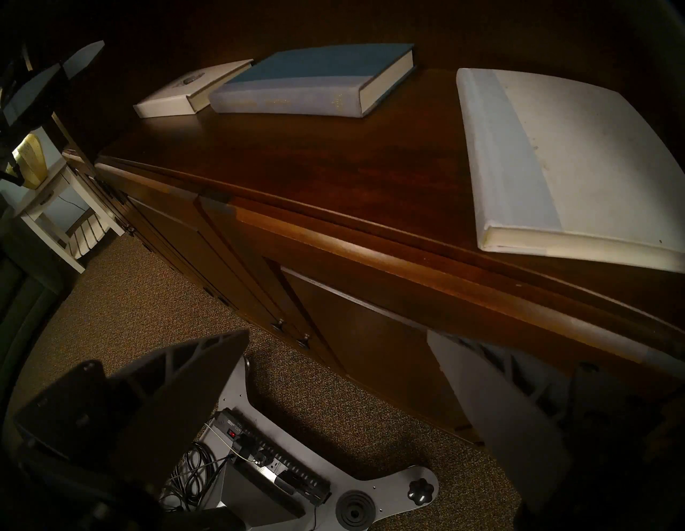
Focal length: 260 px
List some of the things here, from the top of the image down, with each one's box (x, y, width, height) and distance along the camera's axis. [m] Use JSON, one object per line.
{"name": "blue book", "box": [209, 44, 205, 73], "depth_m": 0.239}
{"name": "white book", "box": [134, 59, 118, 59], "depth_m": 0.363}
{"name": "wooden cabinet", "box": [98, 166, 180, 162], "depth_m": 0.327}
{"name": "wooden cabinet", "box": [200, 198, 144, 177], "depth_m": 0.465}
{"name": "wooden cabinet", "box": [284, 270, 186, 165], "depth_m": 0.310}
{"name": "black power strip", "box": [214, 408, 116, 98], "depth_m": 0.576}

